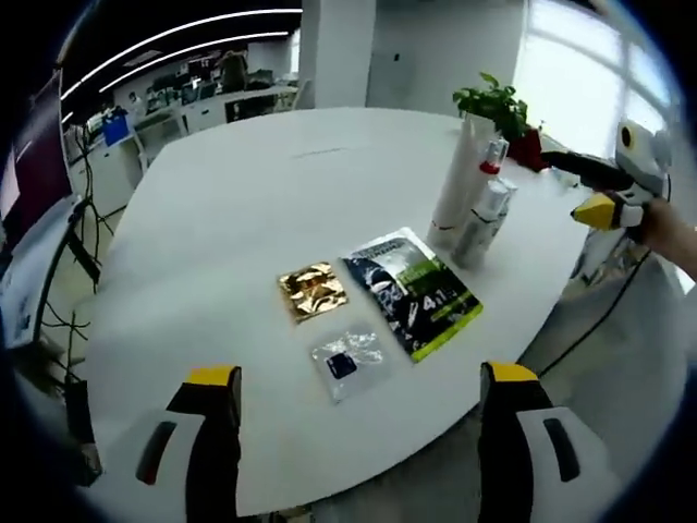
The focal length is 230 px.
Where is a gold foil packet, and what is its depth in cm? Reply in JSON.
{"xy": [313, 291], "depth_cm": 25.4}
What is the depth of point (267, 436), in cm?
14.5
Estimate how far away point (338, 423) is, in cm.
16.3
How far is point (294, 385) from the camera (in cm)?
18.3
